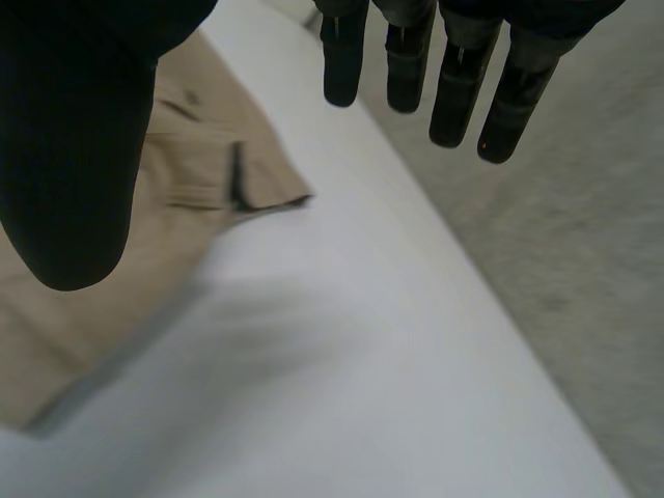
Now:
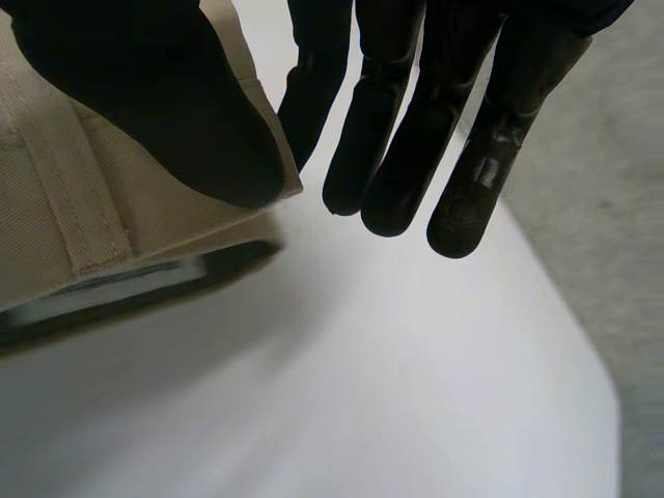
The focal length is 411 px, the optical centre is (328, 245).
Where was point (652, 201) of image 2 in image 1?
out of view
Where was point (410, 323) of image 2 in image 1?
out of view
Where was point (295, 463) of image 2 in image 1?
out of view
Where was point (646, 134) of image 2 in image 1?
out of view
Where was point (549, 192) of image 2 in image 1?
[619, 390]
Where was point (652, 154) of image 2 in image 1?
out of view
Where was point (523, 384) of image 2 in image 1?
out of view
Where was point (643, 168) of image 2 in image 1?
out of view
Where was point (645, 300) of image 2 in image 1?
out of view
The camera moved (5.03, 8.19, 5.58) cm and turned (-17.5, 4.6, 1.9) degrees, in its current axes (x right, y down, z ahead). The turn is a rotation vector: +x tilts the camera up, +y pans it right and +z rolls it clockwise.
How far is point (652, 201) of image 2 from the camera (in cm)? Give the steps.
Same point in image 1: out of view, so can't triangulate
Depth by eye ≈ 51.2 cm
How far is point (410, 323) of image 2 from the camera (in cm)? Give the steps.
Same point in image 1: out of view, so can't triangulate
Depth by eye ≈ 32.5 cm
